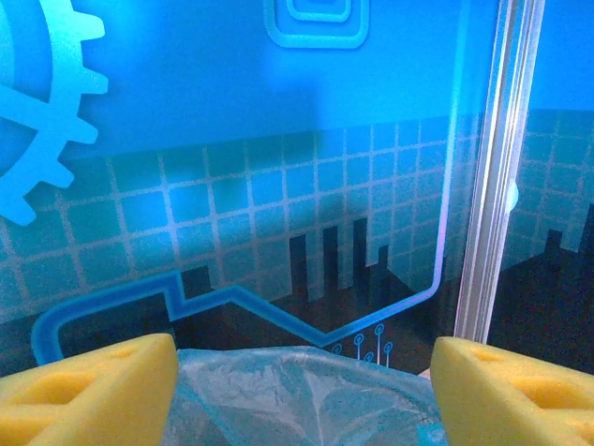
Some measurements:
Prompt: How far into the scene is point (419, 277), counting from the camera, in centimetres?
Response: 52 centimetres

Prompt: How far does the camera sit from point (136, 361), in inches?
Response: 3 inches

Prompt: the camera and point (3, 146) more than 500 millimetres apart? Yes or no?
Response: no

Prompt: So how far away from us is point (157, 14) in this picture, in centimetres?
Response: 26 centimetres

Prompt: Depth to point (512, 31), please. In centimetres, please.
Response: 44 centimetres

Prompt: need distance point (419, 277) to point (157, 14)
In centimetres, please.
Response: 44 centimetres

